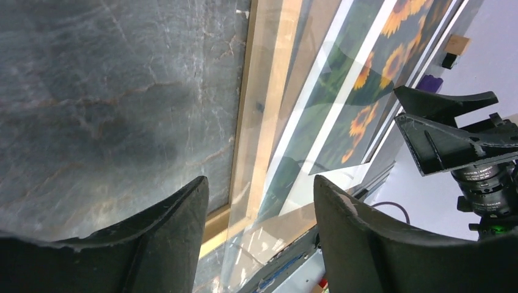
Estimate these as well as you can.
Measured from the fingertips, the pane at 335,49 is 124 millimeters away.
